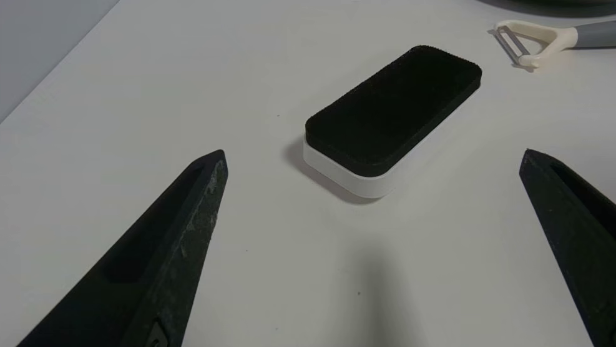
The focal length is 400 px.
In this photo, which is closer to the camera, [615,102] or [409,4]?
[615,102]

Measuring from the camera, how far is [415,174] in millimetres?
237

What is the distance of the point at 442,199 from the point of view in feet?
0.73

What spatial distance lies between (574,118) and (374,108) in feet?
0.49

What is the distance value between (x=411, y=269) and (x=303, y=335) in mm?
61

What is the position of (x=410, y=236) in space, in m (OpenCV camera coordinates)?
(0.054, 0.033, 0.209)

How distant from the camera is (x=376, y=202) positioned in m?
0.23

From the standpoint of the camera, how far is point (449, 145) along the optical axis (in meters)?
0.25

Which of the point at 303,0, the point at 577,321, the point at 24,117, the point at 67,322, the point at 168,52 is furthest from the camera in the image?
the point at 303,0

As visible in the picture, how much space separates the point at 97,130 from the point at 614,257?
0.965 ft

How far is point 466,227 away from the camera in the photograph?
8.27 inches

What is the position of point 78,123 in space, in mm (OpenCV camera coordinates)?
(-159, -35, 289)

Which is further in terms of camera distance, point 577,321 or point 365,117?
point 365,117

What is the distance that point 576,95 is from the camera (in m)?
0.28

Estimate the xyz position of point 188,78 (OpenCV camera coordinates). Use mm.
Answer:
(-93, -74, 320)

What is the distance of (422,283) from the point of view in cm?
19.0

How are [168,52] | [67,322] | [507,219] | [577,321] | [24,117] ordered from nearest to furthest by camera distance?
1. [67,322]
2. [577,321]
3. [507,219]
4. [24,117]
5. [168,52]

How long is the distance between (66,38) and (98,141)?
13.7 centimetres

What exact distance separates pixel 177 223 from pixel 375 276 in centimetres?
12.7

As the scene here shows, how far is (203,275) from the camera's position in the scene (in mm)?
202

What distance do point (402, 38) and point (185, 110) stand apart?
0.634 feet

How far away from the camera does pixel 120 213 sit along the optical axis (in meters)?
0.23

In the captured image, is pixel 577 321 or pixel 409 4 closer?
pixel 577 321
